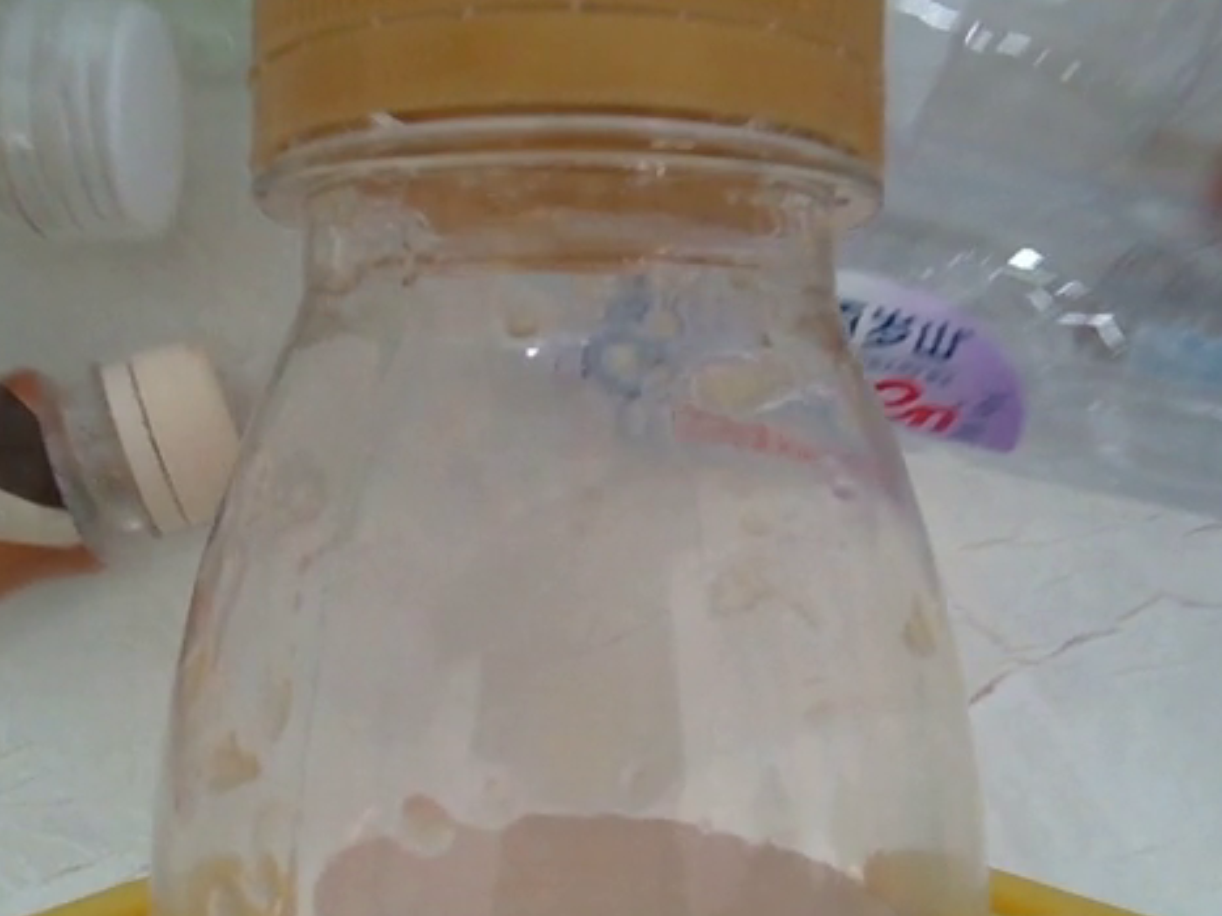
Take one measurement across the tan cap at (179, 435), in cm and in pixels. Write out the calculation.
True span ≈ 1.8 cm
Edge pixels: (127, 454), (231, 418)
Apparent span = √((231 − 127)² + (454 − 418)²) = 110 px
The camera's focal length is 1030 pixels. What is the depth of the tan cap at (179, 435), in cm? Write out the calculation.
Distance = focal length × true span / apparent span = 1030 × 1.8 / 110 = 16.9 cm
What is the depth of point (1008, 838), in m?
0.218
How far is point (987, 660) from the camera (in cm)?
21.9
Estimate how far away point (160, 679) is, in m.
0.202
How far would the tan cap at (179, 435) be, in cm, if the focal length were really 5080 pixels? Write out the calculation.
Distance = focal length × true span / apparent span = 5080 × 1.8 / 110 = 83.1 cm
